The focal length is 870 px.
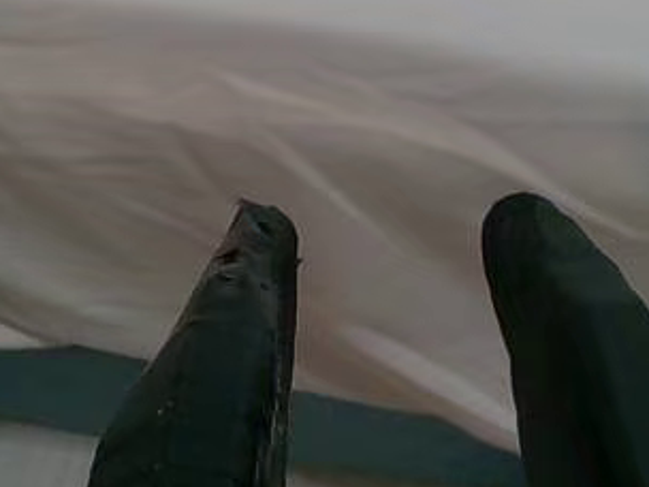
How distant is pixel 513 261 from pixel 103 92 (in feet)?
0.626

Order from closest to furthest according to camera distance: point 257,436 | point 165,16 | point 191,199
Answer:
point 257,436 < point 165,16 < point 191,199

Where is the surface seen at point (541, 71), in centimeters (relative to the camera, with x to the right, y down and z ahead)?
(6.2, -4.9, 25.0)

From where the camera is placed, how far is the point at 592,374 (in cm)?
7.4

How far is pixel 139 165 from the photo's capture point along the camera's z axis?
0.274m

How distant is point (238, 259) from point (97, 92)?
0.607ft

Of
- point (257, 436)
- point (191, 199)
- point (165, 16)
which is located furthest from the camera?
point (191, 199)

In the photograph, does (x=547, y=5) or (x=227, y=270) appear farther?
(x=547, y=5)

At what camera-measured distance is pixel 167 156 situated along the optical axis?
0.271m

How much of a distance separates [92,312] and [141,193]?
0.257 feet

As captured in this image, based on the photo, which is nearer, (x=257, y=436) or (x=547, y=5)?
(x=257, y=436)

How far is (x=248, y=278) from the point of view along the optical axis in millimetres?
85

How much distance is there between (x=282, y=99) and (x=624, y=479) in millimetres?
202

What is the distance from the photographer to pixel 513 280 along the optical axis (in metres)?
0.095

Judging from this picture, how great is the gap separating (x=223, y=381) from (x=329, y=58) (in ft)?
0.628

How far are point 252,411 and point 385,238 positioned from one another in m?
0.220

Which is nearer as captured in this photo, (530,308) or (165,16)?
(530,308)

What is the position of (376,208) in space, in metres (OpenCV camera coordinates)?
(0.016, -0.011, 0.279)

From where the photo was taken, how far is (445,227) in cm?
28.2

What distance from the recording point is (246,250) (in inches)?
3.62

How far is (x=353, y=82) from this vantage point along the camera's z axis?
0.832 ft

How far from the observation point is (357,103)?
0.840 feet

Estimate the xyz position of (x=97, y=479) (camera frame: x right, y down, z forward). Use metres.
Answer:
(-0.018, 0.018, 0.068)
